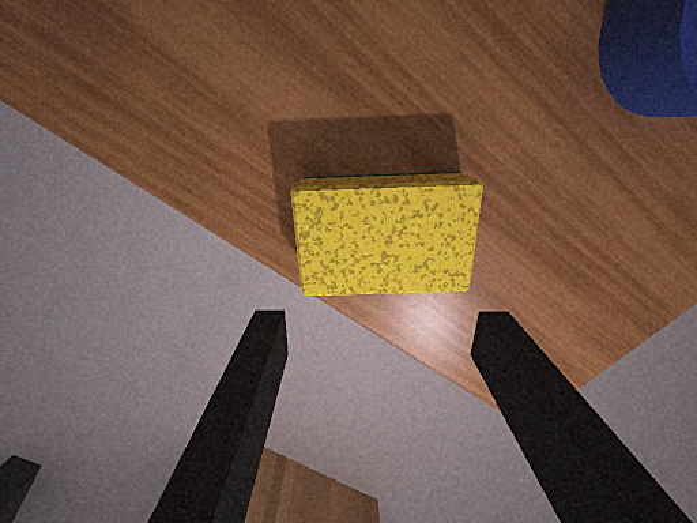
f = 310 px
### Which of the spot at (425, 68) and the spot at (195, 217) is at the front, depth-wise? Reply in plain English.
Between the spot at (425, 68) and the spot at (195, 217), the one more in the foreground is the spot at (425, 68).

### Determine the additional camera distance of the spot at (504, 482) over the sponge @ (385, 232). Reply in plain English.
From the camera, the spot at (504, 482) is more distant than the sponge @ (385, 232) by 128.8 cm.

### Estimate how far from the lens the spot at (624, 337) is. Reply in plain English.
The spot at (624, 337) appears at a camera distance of 25.5 cm.

### please estimate depth for the spot at (17, 429)
Reply in plain English.
The distance between the lens and the spot at (17, 429) is 134.3 cm.

### Is the gap between the camera and the spot at (490, 123) smaller than 50 cm? Yes or no?
yes

### Straight-line distance, the sponge @ (385, 232) to the spot at (504, 482)? Reply in plain English.
Going straight from the sponge @ (385, 232) to the spot at (504, 482) covers 181.1 cm.

### How far is the spot at (169, 275) from where the picture was taken? Reply in plain English.
From the viewpoint of this photo, the spot at (169, 275) is 104.1 cm away.

